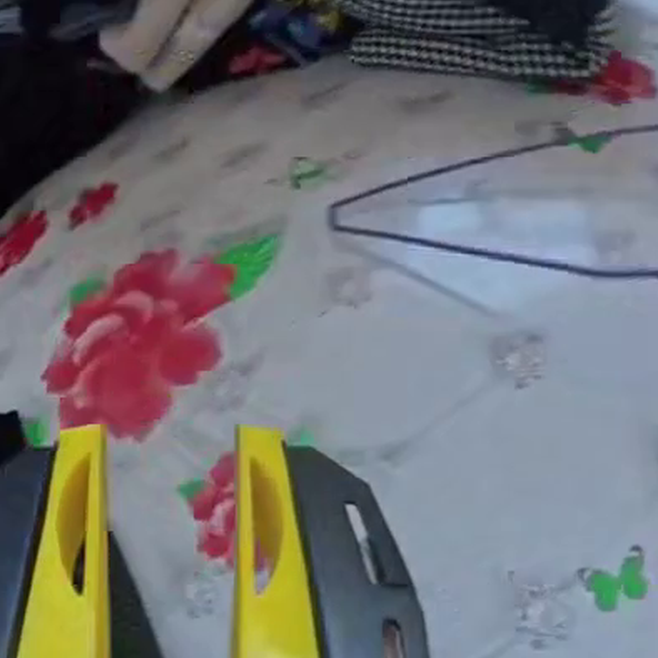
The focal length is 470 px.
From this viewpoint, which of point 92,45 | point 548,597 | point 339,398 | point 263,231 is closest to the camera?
point 548,597

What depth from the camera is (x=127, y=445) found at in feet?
1.070

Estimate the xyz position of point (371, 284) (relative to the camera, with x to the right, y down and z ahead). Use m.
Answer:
(0.031, -0.032, 0.354)

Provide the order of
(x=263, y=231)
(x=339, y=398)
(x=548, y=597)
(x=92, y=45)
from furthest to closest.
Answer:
(x=92, y=45) → (x=263, y=231) → (x=339, y=398) → (x=548, y=597)

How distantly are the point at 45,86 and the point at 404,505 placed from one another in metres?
0.742

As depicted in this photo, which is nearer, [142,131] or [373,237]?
[373,237]

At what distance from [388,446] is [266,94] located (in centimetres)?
49.5

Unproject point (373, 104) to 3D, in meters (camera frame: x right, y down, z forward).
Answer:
(0.061, -0.239, 0.501)

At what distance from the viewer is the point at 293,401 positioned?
1.025 ft

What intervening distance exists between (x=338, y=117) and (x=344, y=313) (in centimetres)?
26.7

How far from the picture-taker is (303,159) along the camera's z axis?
474 mm

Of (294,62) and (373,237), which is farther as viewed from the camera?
(294,62)

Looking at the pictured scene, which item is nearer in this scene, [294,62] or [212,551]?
[212,551]

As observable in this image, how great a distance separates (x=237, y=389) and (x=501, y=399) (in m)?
0.176

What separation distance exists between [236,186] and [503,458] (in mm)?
363

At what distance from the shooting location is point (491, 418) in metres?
0.274

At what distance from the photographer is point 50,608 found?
5.4 centimetres

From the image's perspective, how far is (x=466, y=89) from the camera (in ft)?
1.565

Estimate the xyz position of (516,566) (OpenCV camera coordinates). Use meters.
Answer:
(0.106, 0.112, 0.223)

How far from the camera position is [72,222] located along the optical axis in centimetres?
56.3

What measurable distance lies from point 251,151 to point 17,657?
530 mm

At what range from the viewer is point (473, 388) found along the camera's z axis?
288 mm

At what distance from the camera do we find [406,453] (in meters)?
0.273
